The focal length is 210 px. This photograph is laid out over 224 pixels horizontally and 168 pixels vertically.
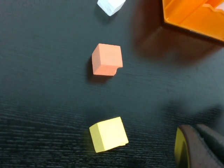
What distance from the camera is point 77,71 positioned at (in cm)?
33.9

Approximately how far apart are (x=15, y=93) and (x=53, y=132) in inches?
2.94

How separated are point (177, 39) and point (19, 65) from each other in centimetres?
32.6

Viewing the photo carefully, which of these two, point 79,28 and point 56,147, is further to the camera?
point 79,28

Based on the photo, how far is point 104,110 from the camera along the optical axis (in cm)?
33.2

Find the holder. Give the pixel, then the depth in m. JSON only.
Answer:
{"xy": [196, 18], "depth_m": 0.442}

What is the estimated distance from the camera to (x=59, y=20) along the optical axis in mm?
363

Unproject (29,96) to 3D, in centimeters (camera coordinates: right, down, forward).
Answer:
(-11.3, 1.3, 29.5)

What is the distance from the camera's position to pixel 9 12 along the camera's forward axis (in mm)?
332

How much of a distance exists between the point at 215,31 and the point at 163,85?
0.202 meters

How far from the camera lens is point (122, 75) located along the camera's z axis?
371mm

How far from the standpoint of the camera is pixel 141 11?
1.485ft

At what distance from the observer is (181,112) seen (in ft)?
1.288

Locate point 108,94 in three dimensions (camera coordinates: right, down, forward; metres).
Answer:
(-0.004, 0.012, 0.346)

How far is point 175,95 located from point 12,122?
0.922 feet

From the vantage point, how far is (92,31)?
1.253 feet

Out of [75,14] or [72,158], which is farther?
[75,14]

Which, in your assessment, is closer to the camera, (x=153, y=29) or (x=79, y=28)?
(x=79, y=28)
